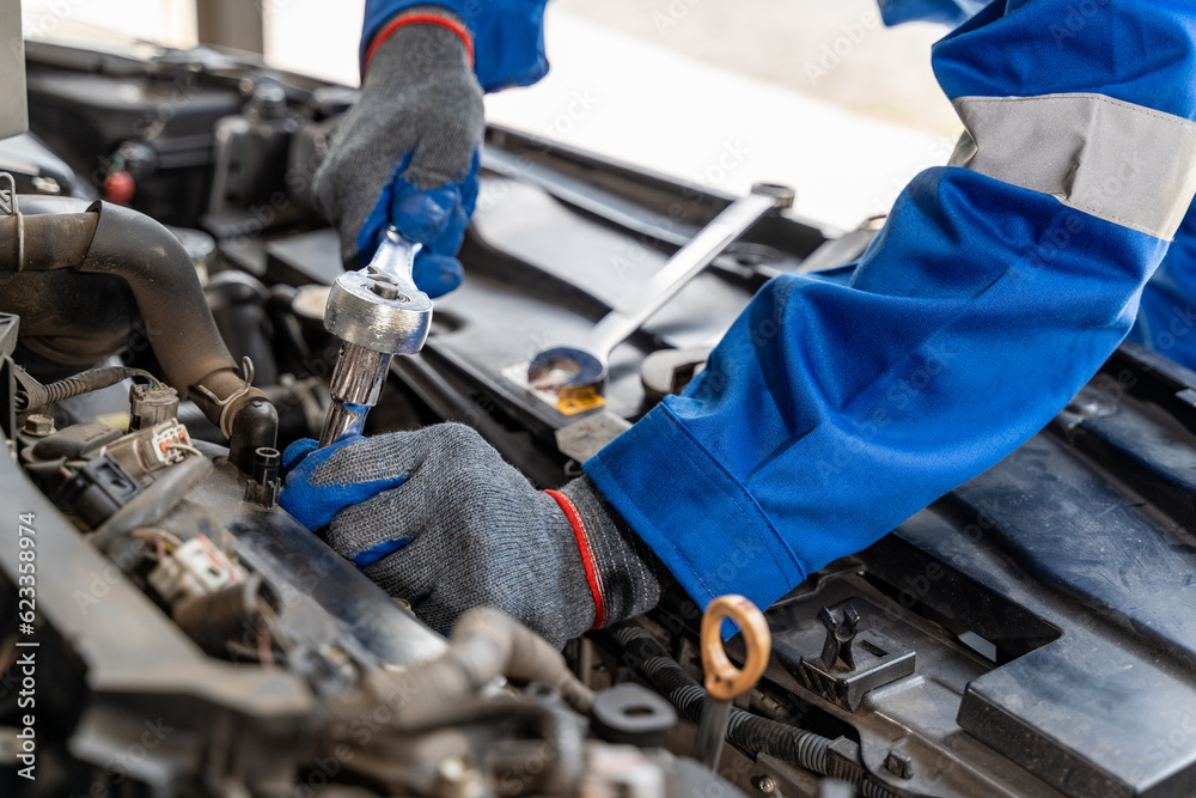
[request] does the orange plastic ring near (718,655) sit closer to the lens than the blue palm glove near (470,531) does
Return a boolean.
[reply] True
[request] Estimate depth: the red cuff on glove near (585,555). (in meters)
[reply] ~0.701 meters.
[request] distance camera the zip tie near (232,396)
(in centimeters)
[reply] ~69.4 centimeters.
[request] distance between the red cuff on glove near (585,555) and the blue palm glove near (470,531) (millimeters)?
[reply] ~70 millimeters.
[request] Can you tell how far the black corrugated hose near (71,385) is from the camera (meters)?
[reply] ~0.677 meters.
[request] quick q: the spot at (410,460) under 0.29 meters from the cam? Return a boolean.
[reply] False
